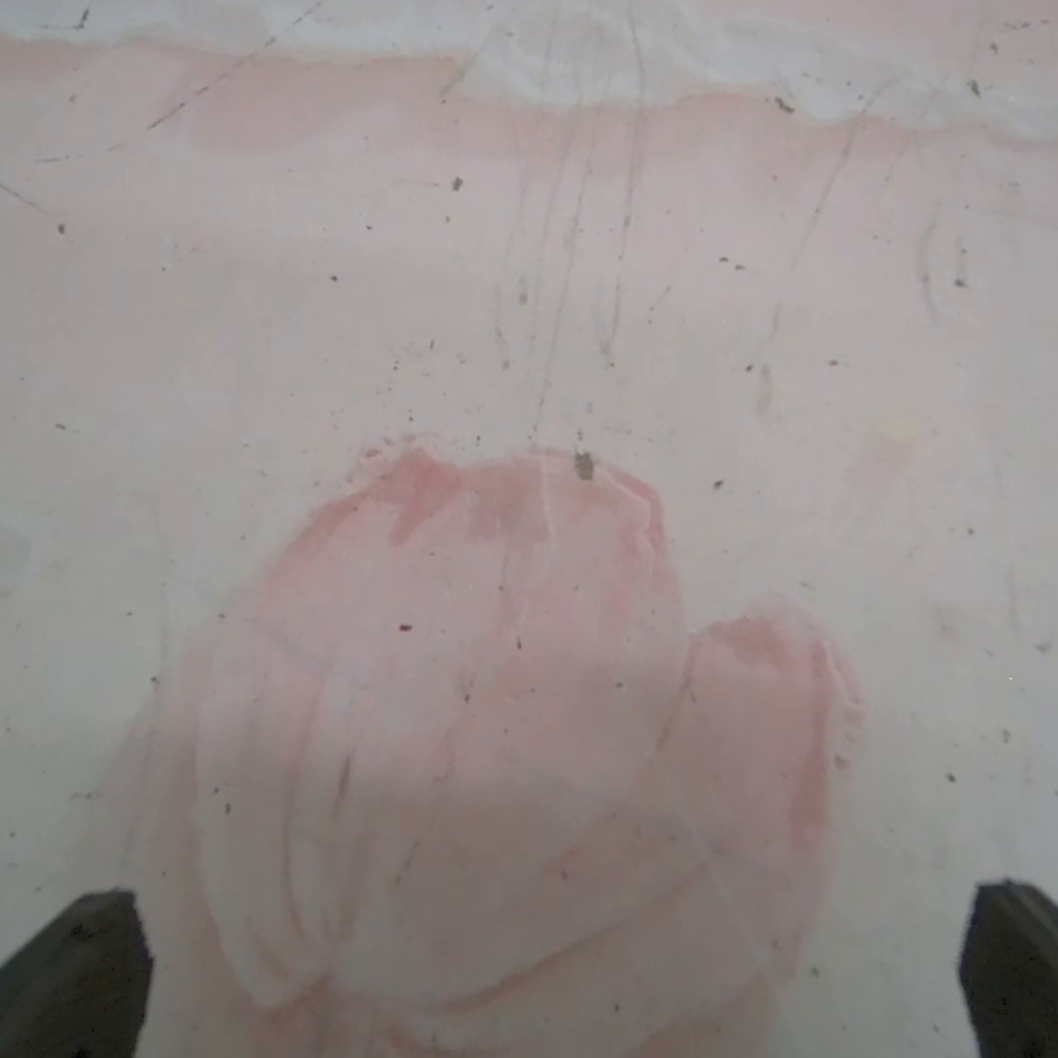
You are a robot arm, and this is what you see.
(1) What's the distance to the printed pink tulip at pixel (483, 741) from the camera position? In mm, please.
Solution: 150 mm
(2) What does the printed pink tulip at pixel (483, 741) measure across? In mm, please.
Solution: 102 mm
